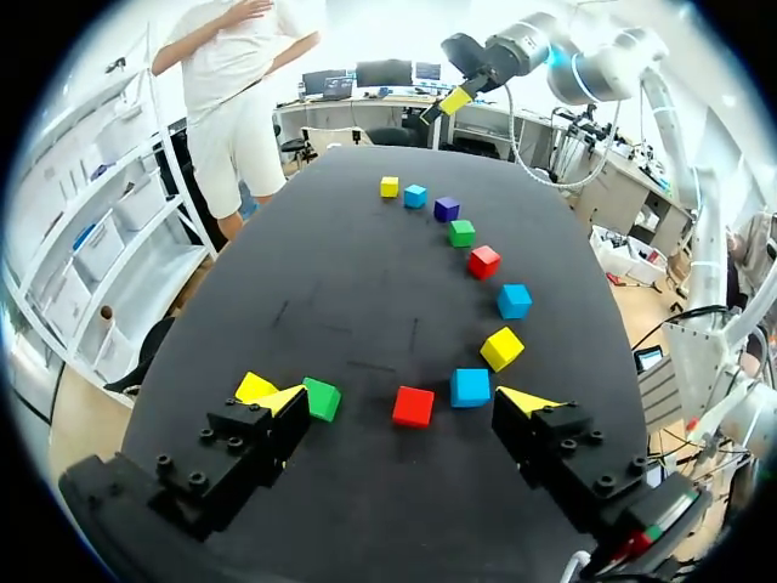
From this photo, how wide is the red cube at (413, 407), in centimeters? Tell me briefly.
Answer:
Around 3.3 cm, I'd say.
I want to know how far the green cube at (322, 398) is from the camera. (Unit: centimeters) Tell me briefly.
Answer:
Depth: 20.5 cm.
Depth reading at the red cube at (413, 407), in centimeters? Tell me briefly.
Answer:
Its depth is about 20.3 cm.
In the actual world, the green cube at (322, 398) is how far from the red cube at (413, 407), in centimeters? Tell me briefly.
Answer:
It's about 8.0 cm.
